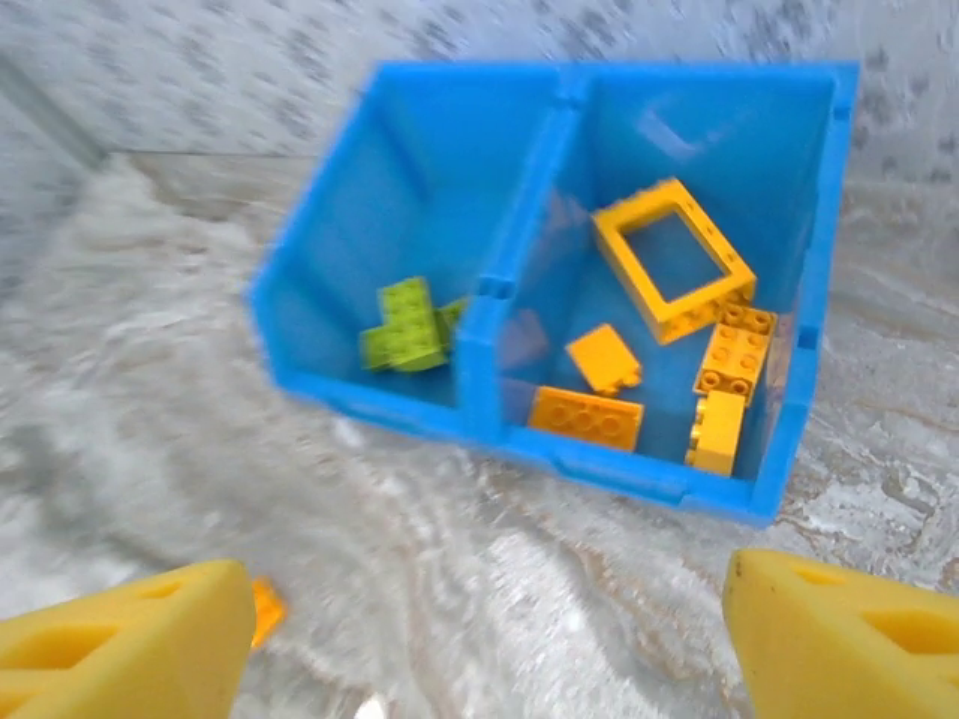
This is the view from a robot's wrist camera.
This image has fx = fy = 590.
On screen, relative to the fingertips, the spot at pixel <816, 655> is lower.
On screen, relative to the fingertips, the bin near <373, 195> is higher.
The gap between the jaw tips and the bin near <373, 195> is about 15 inches.
